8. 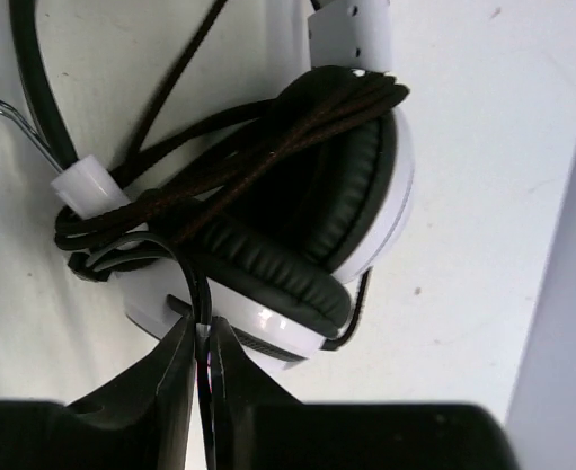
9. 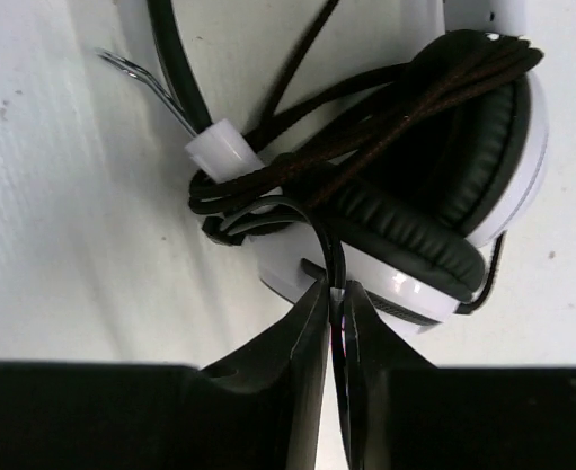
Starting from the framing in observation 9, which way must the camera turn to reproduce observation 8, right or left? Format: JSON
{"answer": "right"}

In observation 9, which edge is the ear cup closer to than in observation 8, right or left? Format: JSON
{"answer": "right"}

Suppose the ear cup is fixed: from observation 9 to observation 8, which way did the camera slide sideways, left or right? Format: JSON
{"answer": "right"}

